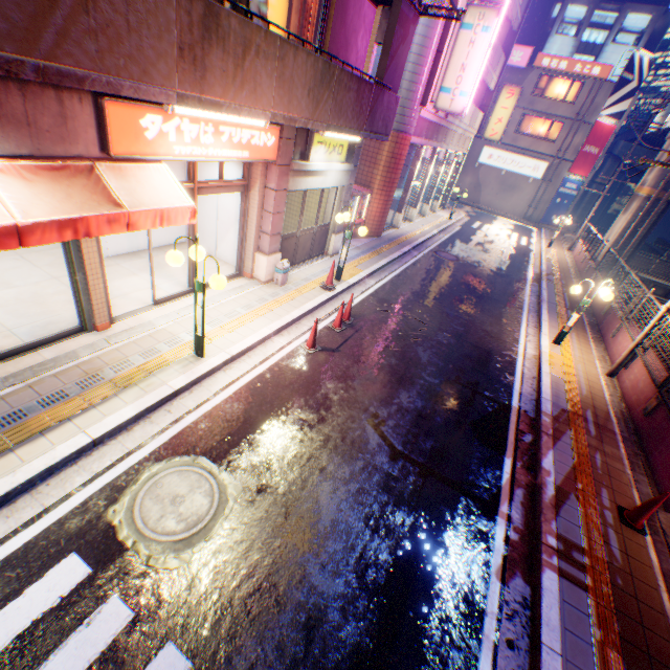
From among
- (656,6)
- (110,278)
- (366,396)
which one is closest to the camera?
(366,396)

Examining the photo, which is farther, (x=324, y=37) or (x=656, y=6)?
(x=656, y=6)

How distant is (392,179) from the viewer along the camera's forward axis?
1514 centimetres

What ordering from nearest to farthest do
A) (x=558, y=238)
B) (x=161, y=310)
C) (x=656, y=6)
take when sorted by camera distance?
(x=161, y=310), (x=558, y=238), (x=656, y=6)

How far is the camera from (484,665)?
12.7 ft

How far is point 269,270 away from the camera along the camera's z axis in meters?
9.80

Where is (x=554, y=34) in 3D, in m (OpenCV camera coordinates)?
(31.02, -42.56, 47.38)

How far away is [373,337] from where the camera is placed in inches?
364

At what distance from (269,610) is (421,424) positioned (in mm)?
4159

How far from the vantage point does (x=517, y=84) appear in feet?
99.8

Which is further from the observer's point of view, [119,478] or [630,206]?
[630,206]

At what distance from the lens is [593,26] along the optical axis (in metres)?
45.4

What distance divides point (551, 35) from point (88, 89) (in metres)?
68.1

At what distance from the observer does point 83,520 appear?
415cm

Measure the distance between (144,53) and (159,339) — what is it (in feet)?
15.4

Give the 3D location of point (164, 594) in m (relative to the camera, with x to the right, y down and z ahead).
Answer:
(-1.90, 2.90, 3.75)

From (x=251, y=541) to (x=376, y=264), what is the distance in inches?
434

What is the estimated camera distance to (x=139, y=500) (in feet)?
14.7

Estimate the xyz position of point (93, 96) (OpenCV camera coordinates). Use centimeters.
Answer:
(-333, -328, 462)

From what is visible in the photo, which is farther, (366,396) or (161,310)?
(161,310)

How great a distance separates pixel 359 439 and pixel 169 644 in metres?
3.72

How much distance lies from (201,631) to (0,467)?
325 cm

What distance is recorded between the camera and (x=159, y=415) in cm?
563
